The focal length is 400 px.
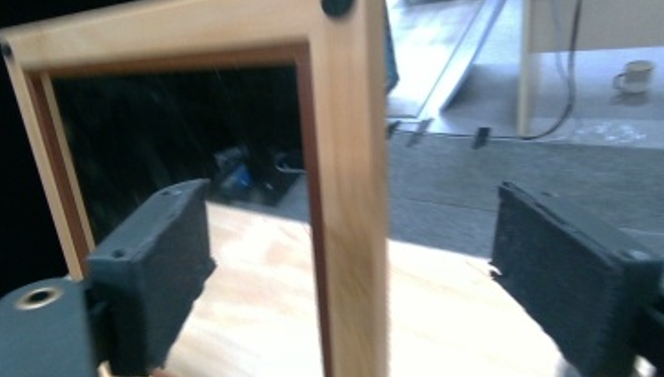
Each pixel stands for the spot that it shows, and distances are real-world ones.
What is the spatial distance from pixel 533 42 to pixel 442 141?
0.516 metres

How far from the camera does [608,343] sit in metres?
0.069

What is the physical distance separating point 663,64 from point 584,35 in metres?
0.768

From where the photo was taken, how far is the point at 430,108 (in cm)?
190.3

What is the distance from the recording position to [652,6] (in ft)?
3.731

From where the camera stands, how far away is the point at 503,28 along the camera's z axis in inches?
94.07

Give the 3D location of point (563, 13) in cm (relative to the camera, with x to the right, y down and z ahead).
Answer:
(72.0, -54.6, 123.4)

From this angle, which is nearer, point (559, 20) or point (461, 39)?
point (559, 20)

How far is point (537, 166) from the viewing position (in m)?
1.454

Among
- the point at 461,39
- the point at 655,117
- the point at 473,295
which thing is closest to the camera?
the point at 473,295

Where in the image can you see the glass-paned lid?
[348,179]

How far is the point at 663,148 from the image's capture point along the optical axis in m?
1.362

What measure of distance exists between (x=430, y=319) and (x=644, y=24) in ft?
4.356

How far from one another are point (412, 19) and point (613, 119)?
5.904ft

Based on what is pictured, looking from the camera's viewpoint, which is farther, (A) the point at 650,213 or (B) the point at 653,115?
(B) the point at 653,115

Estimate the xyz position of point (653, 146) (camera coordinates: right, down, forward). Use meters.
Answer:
(1.102, -0.144, 1.378)

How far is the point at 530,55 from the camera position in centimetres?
138.0

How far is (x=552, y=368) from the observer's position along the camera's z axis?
0.919 feet
